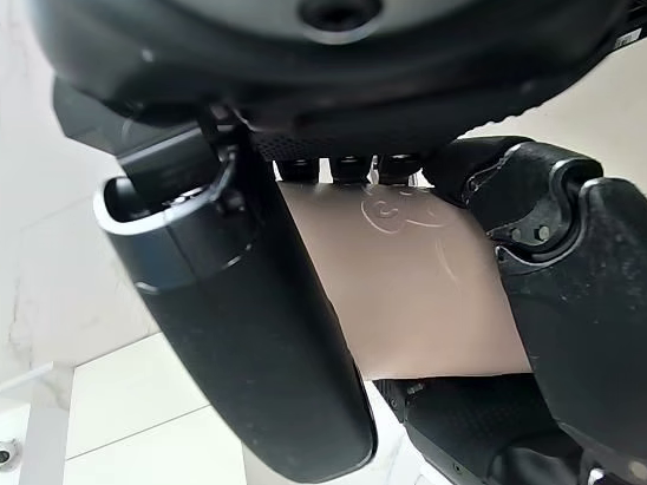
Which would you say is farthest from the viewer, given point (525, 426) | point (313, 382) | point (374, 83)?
point (525, 426)

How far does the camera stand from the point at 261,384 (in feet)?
0.23

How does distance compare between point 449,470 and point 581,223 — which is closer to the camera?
point 581,223

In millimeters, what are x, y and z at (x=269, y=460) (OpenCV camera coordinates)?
(-13, 53, 84)

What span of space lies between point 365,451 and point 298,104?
0.08 meters

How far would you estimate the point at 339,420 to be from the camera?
3.25 inches

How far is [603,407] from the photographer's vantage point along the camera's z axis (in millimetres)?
81

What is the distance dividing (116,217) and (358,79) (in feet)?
0.14

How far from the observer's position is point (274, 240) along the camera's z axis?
0.06 meters

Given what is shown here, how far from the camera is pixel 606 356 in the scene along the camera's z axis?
0.262 ft

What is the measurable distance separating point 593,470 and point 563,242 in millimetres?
56

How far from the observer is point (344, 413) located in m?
0.08

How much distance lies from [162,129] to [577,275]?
9.0cm

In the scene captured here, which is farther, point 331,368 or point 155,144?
point 331,368

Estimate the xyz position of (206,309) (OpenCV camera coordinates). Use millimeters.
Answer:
(-21, 12, 60)

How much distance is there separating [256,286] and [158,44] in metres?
0.04

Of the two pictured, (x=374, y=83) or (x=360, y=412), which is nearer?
(x=374, y=83)

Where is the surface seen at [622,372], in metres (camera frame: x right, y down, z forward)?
(0.063, 0.027, 0.078)

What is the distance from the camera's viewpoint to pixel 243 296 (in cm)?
6.1

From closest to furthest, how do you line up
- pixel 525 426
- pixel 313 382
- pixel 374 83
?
pixel 374 83, pixel 313 382, pixel 525 426

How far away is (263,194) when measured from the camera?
63 mm

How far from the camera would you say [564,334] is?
8.5cm

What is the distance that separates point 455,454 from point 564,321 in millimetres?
64
